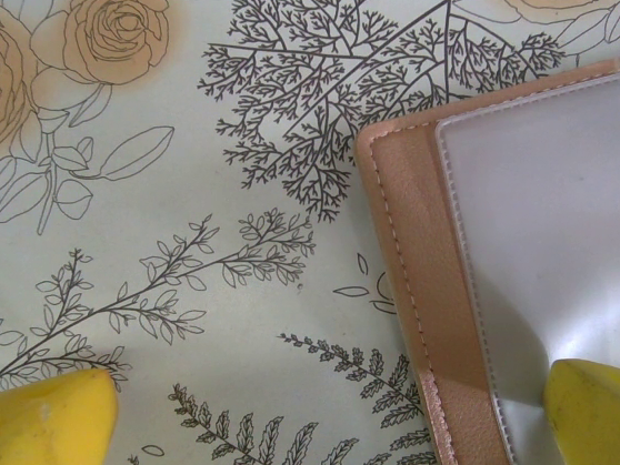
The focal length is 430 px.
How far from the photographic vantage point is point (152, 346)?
10.3cm

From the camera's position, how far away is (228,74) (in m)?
0.103

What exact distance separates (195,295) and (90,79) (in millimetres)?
58

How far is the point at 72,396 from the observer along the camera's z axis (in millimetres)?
83

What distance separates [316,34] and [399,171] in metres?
0.039

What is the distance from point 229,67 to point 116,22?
0.100ft

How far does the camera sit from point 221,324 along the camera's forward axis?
0.102 meters

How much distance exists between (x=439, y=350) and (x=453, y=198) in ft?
0.110

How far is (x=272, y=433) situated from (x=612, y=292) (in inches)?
3.26

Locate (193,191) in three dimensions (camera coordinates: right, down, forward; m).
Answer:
(-0.027, -0.010, 0.103)

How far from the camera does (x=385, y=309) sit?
0.325 feet

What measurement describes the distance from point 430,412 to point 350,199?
0.051 meters

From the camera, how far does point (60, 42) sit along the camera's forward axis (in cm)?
10.6

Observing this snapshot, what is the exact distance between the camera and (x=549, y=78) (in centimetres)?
9.5

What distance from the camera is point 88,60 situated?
0.106m

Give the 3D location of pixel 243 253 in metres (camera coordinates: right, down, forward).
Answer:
(-0.015, 0.005, 0.102)

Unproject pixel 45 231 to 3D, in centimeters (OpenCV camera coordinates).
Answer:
(-6.4, 0.0, 10.5)

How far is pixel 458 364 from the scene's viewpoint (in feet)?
0.309
